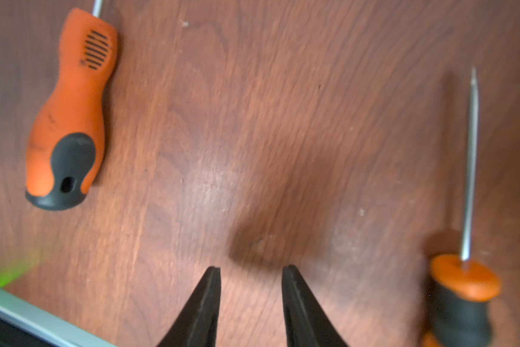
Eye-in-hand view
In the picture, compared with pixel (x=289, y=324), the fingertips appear higher.
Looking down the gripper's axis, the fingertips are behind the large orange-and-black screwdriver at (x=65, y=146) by 1.8 cm.
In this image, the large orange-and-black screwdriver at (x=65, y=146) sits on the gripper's left.
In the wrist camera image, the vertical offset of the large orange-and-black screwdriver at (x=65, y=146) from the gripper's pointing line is 5.5 cm up.
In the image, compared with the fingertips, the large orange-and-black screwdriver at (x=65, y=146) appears higher.
